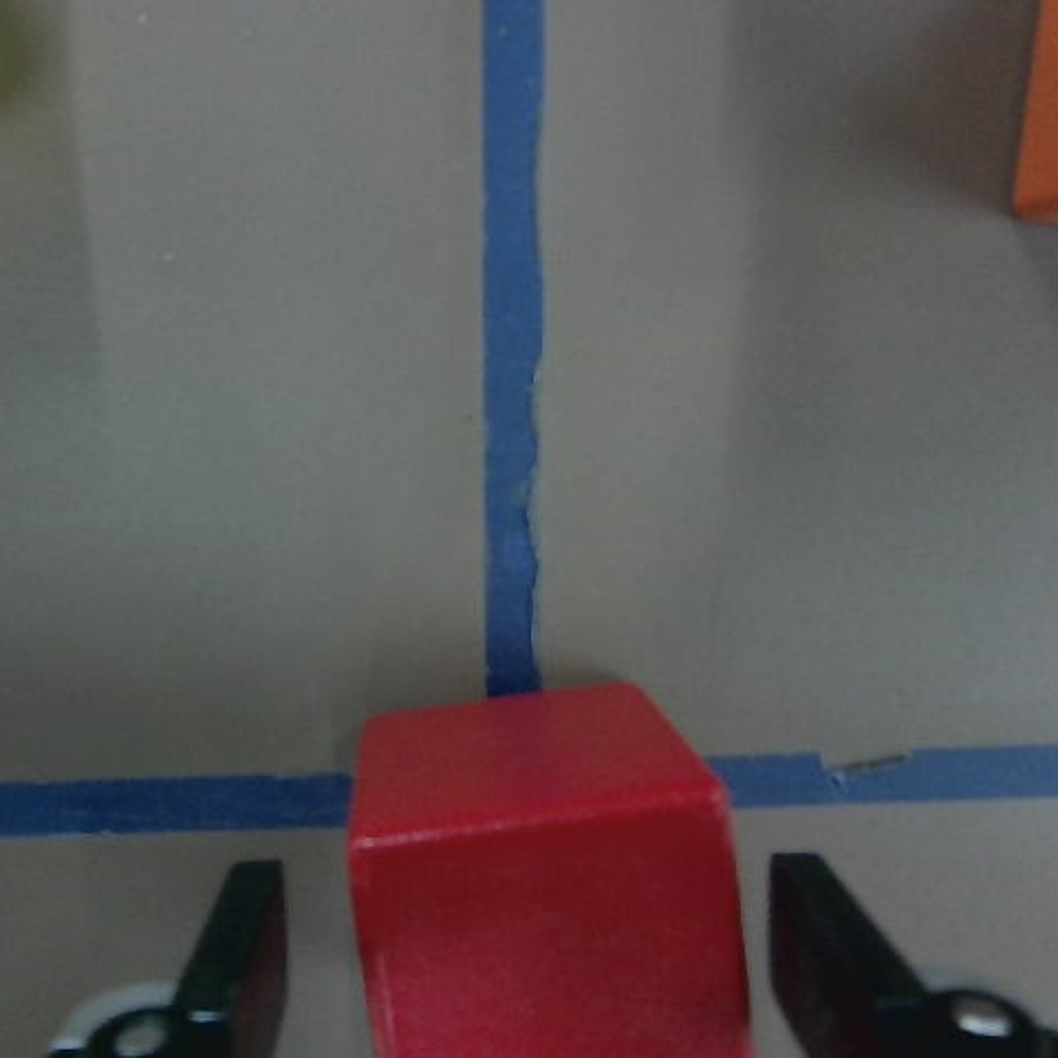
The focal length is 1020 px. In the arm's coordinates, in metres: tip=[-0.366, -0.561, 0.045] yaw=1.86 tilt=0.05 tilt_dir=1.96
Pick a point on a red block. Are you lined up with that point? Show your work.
Red block: pixel (541, 858)
Spot straight below the gripper: (521, 898)
Offset right in the image ≈ 0.001 m
Offset up in the image ≈ 0.011 m
Image right, in the arm's axes = (cos(yaw), sin(yaw)) = (cos(1.86), sin(1.86)) = (-0.285, 0.958)
Image up, in the arm's axes = (-sin(yaw), cos(yaw)) = (-0.958, -0.285)
Move = offset right × image right + offset up × image up = 0.001 × (-0.285, 0.958) + 0.011 × (-0.958, -0.285) = (-0.011, -0.002) m
Target = tip + move = (-0.366, -0.561) + (-0.011, -0.002) = (-0.377, -0.563) m
Distance to move = √((-0.011)² + (-0.002)²) = 0.011 m
Lined up (within 0.02 m)? 0.011 < 0.02, so yes
